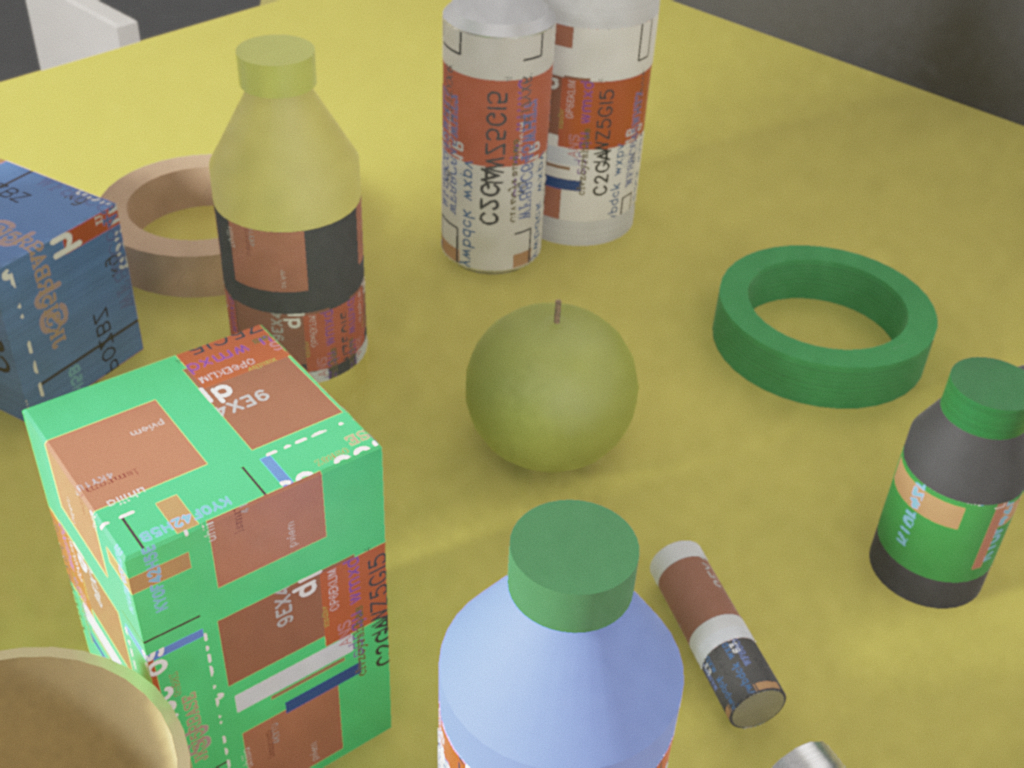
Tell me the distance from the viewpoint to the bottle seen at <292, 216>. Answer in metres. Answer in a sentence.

Measured from the camera, the bottle seen at <292, 216> is 0.461 metres away.

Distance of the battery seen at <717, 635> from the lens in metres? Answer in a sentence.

The battery seen at <717, 635> has a depth from the camera of 0.407 metres.

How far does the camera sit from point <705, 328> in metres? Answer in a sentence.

From the viewpoint of this photo, point <705, 328> is 0.585 metres away.

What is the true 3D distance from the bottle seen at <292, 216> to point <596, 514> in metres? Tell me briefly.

Straight-line distance, the bottle seen at <292, 216> to point <596, 514>: 0.232 metres.

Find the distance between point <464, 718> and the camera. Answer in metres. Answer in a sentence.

The distance between the lens and point <464, 718> is 0.282 metres.

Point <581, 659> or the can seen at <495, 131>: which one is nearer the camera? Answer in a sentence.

From the camera's viewpoint, the closer of point <581, 659> and the can seen at <495, 131> is point <581, 659>.

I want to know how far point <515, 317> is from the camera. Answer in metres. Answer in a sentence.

The depth at point <515, 317> is 0.477 metres.

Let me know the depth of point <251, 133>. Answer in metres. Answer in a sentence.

The estimated depth of point <251, 133> from the camera is 0.453 metres.

